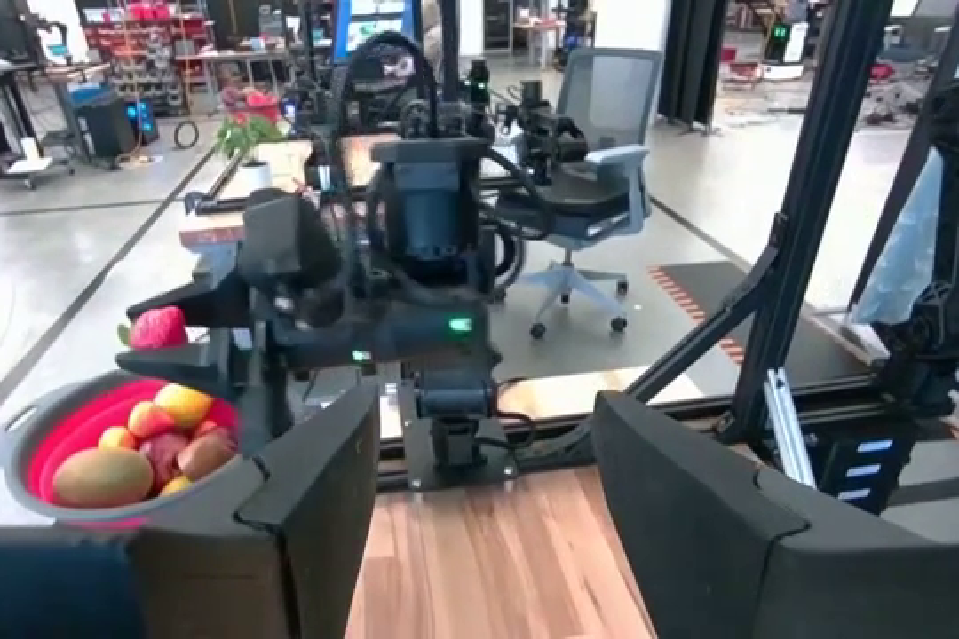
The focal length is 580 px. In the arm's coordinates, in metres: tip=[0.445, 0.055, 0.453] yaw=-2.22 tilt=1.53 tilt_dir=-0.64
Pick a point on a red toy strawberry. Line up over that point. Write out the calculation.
Red toy strawberry: at (158, 331)
Spot straight below the gripper: below the image
Error right in the image ≈ -0.183 m
Error up in the image ≈ 0.214 m
Image right, in the arm's axes = (cos(yaw), sin(yaw)) = (cos(-2.22), sin(-2.22)) = (-0.605, -0.797)
Image up, in the arm's axes = (-sin(yaw), cos(yaw)) = (0.797, -0.605)
Move = error right × image right + error up × image up = -0.183 × (-0.605, -0.797) + 0.214 × (0.797, -0.605) = (0.281, 0.016) m
Goal = tip + move = (0.445, 0.055) + (0.281, 0.016) = (0.726, 0.071) m
Length of the move = √(0.281² + 0.016²) = 0.281 m
Already lined up (within 0.02 m)? 0.281 ≥ 0.02, so no
